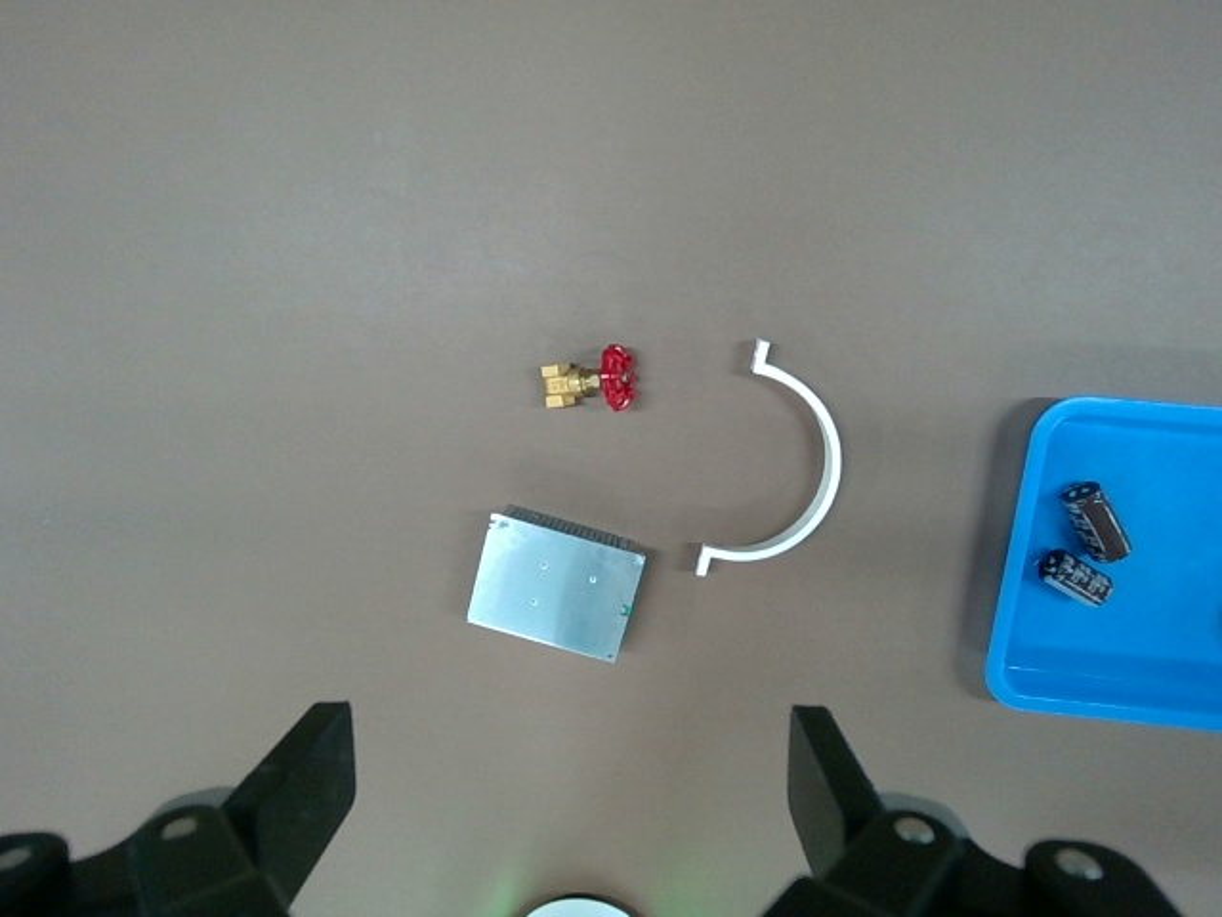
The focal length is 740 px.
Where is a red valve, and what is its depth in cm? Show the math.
Pixel: (617, 377)
Edge pixels: (617, 344), (617, 411)
Span in the image = 411 - 344 = 67 px
Actual span ≈ 5.2 cm
Depth = focal length × actual span / span in the image = 740 × 5.2 / 67 = 57.4 cm
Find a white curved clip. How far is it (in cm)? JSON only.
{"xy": [833, 459], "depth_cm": 58.7}
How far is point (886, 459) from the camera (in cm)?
61.0
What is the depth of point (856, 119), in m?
0.562
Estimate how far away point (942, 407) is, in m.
0.599
